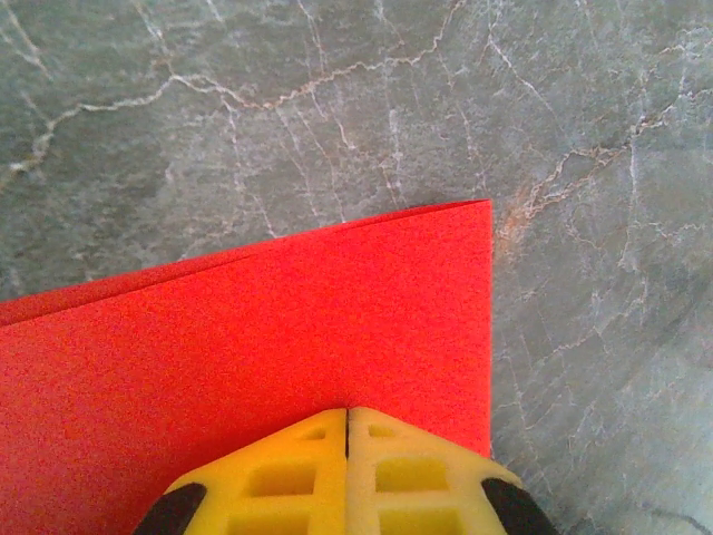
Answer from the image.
[request] Estimate the camera's range to the point at (687,18). Report lengths in mm. A rough figure will do.
[reply] 143 millimetres
[request] i need the depth for the point at (296,51)
Report lengths in mm. A rough figure will do.
[reply] 73 millimetres
[request] Work out how far the point at (687,18) is from the point at (383,407). Report lengths in mm. A rough figure will do.
[reply] 159 millimetres
